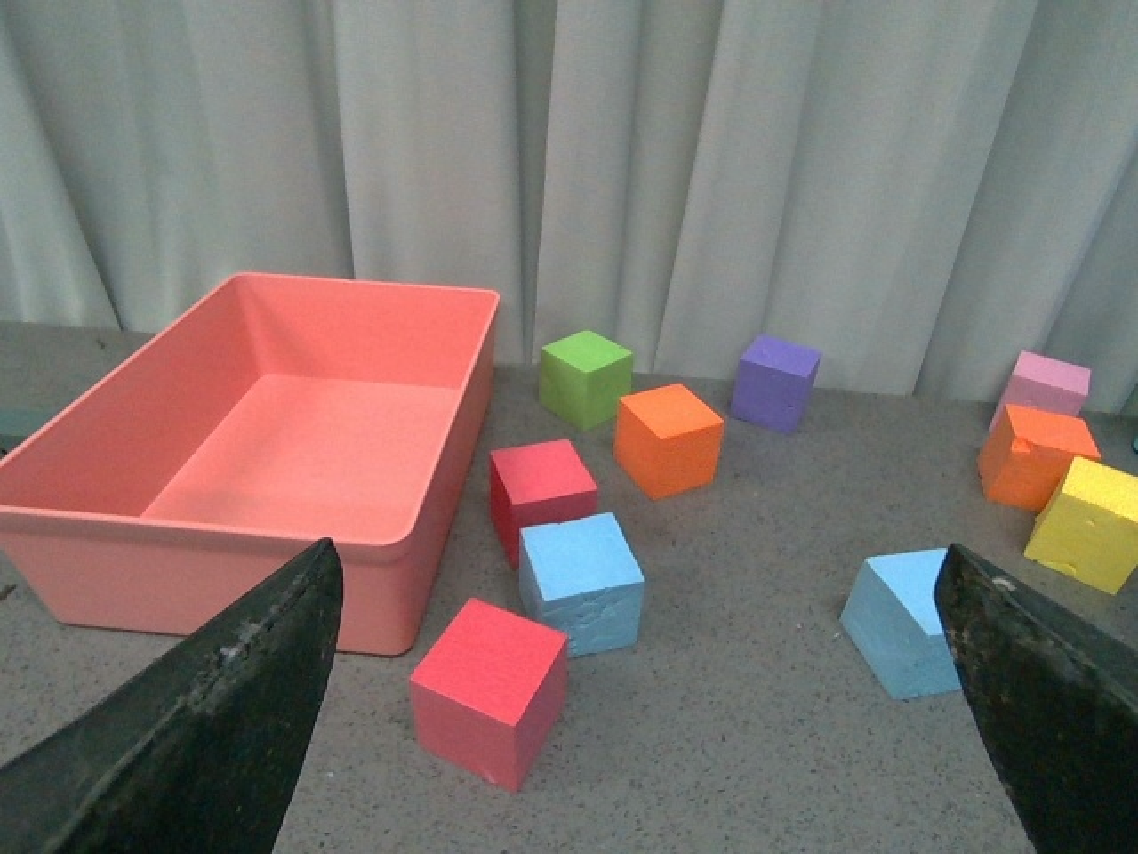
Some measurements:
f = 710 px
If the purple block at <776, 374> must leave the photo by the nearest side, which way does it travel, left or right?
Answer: Right.
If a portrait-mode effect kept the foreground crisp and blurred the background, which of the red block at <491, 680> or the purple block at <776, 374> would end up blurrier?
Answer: The purple block.
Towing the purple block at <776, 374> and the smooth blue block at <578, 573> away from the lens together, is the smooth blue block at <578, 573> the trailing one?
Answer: Yes.
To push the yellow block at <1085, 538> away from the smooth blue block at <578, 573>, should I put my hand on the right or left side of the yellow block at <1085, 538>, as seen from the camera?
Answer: Left.
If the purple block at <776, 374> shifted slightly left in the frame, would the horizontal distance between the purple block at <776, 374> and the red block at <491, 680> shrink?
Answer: Yes.
